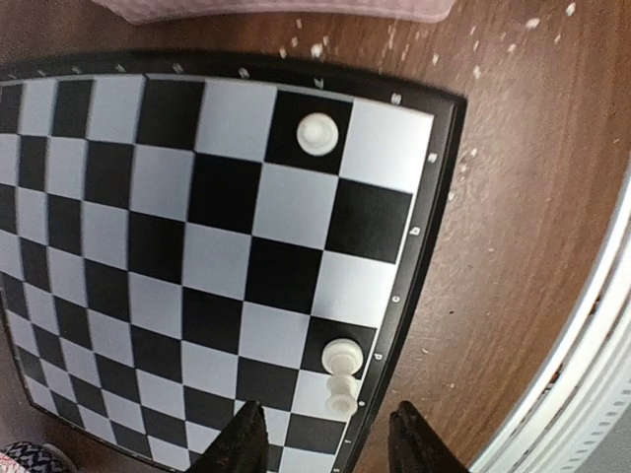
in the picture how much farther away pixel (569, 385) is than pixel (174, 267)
About 2.7 centimetres
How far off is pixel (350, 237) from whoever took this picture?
About 13.8 centimetres
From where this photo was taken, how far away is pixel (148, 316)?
About 15.4 centimetres
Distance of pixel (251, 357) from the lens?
About 15.6 centimetres
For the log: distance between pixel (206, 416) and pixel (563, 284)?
About 22.1 centimetres
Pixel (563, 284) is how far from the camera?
About 15.5 centimetres
